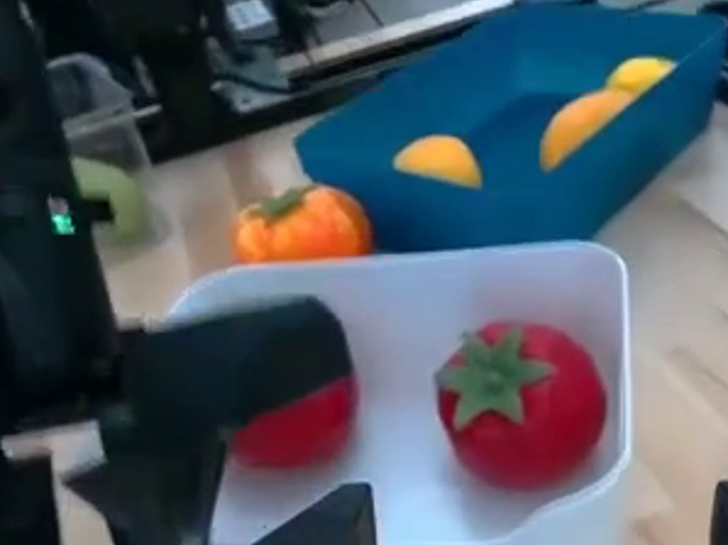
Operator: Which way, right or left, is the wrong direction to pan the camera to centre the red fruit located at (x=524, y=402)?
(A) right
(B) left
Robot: (B)
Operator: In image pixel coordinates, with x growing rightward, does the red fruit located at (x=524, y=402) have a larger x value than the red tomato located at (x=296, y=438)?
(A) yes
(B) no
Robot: (A)
